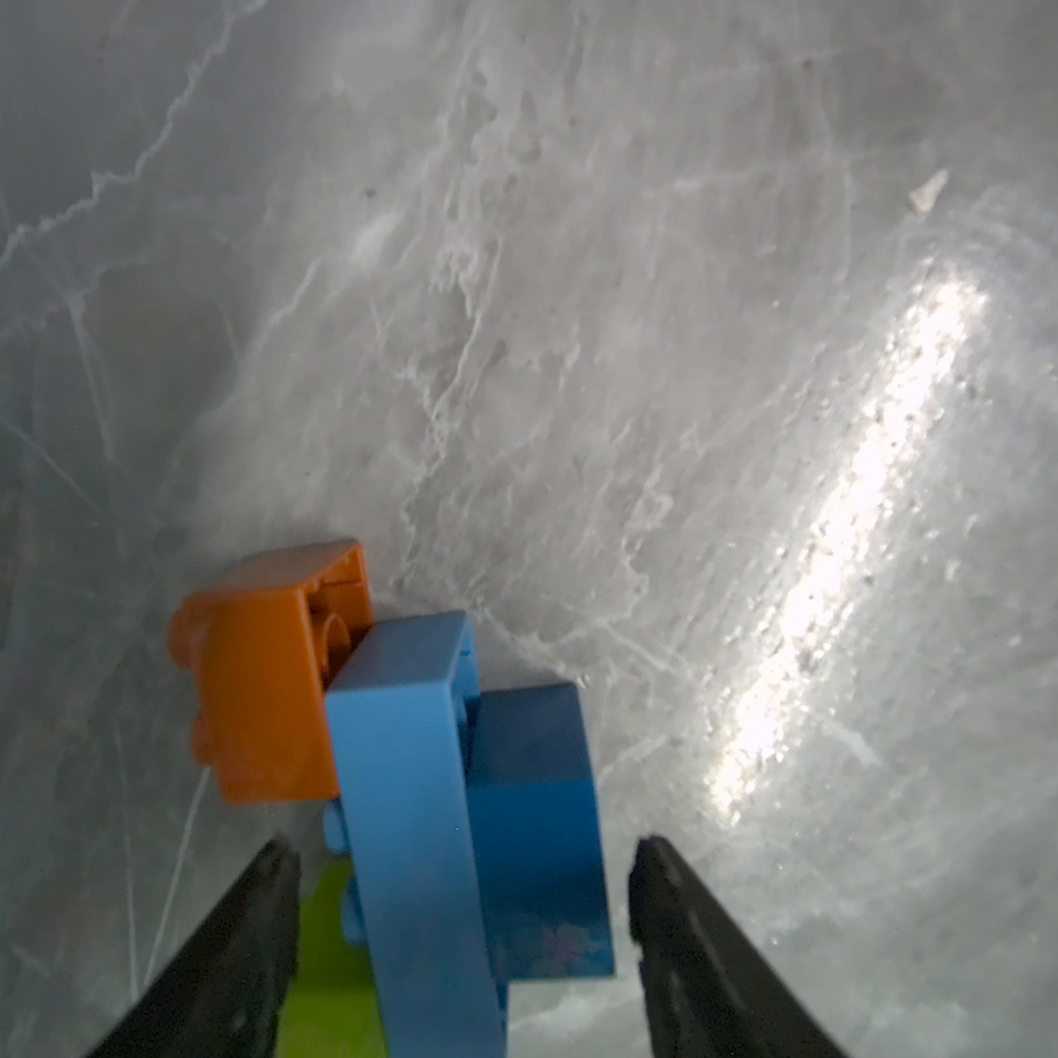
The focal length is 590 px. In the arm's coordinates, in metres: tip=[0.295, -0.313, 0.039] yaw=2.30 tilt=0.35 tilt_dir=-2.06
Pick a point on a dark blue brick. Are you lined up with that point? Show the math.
Dark blue brick: at (537, 804)
Going straight down, the gripper lands at: (476, 866)
Error right in the image ≈ 0.010 m
Error up in the image ≈ 0.014 m
Image right, in the arm's axes = (cos(yaw), sin(yaw)) = (cos(2.30), sin(2.30)) = (-0.666, 0.746)
Image up, in the arm's axes = (-sin(yaw), cos(yaw)) = (-0.746, -0.666)
Move = error right × image right + error up × image up = 0.010 × (-0.666, 0.746) + 0.014 × (-0.746, -0.666) = (-0.017, -0.002) m
Goal = tip + move = (0.295, -0.313) + (-0.017, -0.002) = (0.278, -0.315) m
Distance to move = √((-0.017)² + (-0.002)²) = 0.017 m
Lined up (within 0.02 m)? 0.017 < 0.02, so yes
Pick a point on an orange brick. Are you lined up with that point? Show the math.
Orange brick: at (268, 676)
Going straight down, the gripper lands at: (476, 866)
Error right in the image ≈ -0.029 m
Error up in the image ≈ 0.032 m
Image right, in the arm's axes = (cos(yaw), sin(yaw)) = (cos(2.30), sin(2.30)) = (-0.666, 0.746)
Image up, in the arm's axes = (-sin(yaw), cos(yaw)) = (-0.746, -0.666)
Move = error right × image right + error up × image up = -0.029 × (-0.666, 0.746) + 0.032 × (-0.746, -0.666) = (-0.005, -0.043) m
Goal = tip + move = (0.295, -0.313) + (-0.005, -0.043) = (0.290, -0.356) m
Distance to move = √((-0.005)² + (-0.043)²) = 0.043 m
Lined up (within 0.02 m)? 0.043 ≥ 0.02, so no
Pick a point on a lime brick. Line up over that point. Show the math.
Lime brick: at (330, 963)
Going straight down, the gripper lands at: (476, 866)
Error right in the image ≈ -0.016 m
Error up in the image ≈ 0.002 m
Image right, in the arm's axes = (cos(yaw), sin(yaw)) = (cos(2.30), sin(2.30)) = (-0.666, 0.746)
Image up, in the arm's axes = (-sin(yaw), cos(yaw)) = (-0.746, -0.666)
Move = error right × image right + error up × image up = -0.016 × (-0.666, 0.746) + 0.002 × (-0.746, -0.666) = (0.009, -0.013) m
Goal = tip + move = (0.295, -0.313) + (0.009, -0.013) = (0.304, -0.326) m
Distance to move = √(0.009² + (-0.013)²) = 0.016 m
Lined up before the move (within 0.02 m)? 0.016 < 0.02, so yes
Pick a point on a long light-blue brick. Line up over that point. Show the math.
Long light-blue brick: at (409, 804)
Going straight down, the gripper lands at: (476, 866)
Error right in the image ≈ -0.009 m
Error up in the image ≈ 0.014 m
Image right, in the arm's axes = (cos(yaw), sin(yaw)) = (cos(2.30), sin(2.30)) = (-0.666, 0.746)
Image up, in the arm's axes = (-sin(yaw), cos(yaw)) = (-0.746, -0.666)
Move = error right × image right + error up × image up = -0.009 × (-0.666, 0.746) + 0.014 × (-0.746, -0.666) = (-0.004, -0.016) m
Goal = tip + move = (0.295, -0.313) + (-0.004, -0.016) = (0.291, -0.329) m
Distance to move = √((-0.004)² + (-0.016)²) = 0.016 m
Lined up before the move (within 0.02 m)? 0.016 < 0.02, so yes
